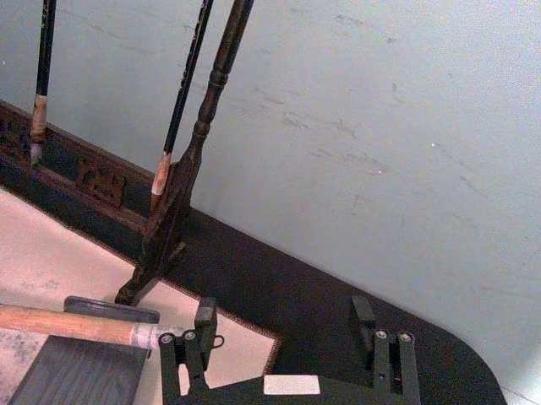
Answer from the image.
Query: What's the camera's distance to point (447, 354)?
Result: about 389 millimetres
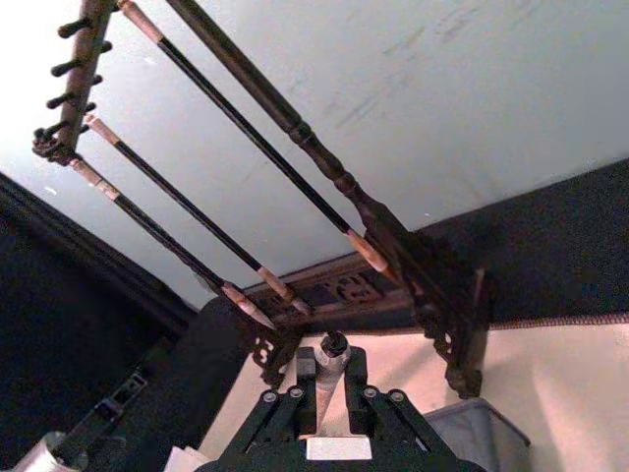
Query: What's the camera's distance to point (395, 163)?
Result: about 421 millimetres
